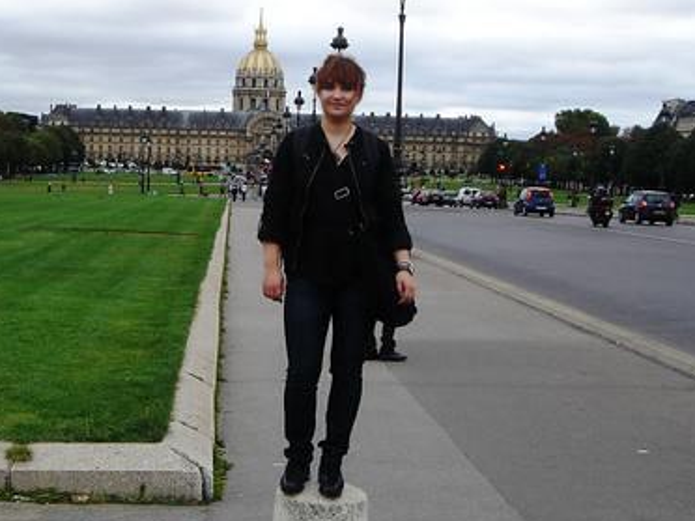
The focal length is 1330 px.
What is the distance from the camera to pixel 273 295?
6.12m

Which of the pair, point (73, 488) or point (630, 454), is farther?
point (630, 454)

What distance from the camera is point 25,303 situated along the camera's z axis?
52.8 feet

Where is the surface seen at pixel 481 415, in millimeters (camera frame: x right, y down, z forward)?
(1034, 1204, 10450)

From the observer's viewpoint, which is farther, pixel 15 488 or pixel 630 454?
pixel 630 454

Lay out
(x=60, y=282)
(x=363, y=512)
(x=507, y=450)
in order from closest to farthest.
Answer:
1. (x=363, y=512)
2. (x=507, y=450)
3. (x=60, y=282)

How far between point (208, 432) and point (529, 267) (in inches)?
832

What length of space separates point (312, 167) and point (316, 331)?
759 mm

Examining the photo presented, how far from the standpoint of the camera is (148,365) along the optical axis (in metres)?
11.4

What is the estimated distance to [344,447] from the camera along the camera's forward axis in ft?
20.0

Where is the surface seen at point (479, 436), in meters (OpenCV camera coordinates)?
(0.94, 1.25, 9.60)

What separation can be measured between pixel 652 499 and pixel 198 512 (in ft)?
8.79

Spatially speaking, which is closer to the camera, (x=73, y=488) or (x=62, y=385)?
(x=73, y=488)

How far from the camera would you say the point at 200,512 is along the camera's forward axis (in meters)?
7.22

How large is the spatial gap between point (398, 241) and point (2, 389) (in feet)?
15.3

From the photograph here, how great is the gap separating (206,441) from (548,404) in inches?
144

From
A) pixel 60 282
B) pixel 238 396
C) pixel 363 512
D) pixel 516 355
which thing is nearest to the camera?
pixel 363 512

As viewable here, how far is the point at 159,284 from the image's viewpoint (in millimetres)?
20023

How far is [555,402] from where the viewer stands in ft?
36.5

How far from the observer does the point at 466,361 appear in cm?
1350

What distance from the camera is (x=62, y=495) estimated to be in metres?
7.29

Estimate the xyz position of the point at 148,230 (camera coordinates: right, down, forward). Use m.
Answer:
(-5.77, -0.86, 38.25)

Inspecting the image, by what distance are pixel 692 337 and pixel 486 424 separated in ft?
24.6
